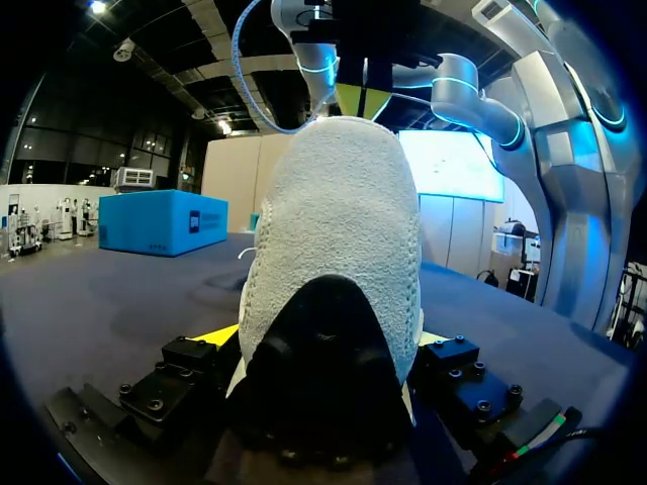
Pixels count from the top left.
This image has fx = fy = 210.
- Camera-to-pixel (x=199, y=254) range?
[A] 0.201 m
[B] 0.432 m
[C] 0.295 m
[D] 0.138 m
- B
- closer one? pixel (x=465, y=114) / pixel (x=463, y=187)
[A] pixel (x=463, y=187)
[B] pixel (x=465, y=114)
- B
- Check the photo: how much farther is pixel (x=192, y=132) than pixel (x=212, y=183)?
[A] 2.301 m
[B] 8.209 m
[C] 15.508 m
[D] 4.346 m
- A
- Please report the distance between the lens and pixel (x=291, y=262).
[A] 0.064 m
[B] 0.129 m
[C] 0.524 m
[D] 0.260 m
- A
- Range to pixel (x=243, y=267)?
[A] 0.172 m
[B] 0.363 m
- B
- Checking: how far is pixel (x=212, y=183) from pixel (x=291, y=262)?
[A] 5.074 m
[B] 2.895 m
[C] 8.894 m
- B
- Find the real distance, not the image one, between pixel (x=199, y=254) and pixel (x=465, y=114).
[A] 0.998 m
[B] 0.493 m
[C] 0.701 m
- C
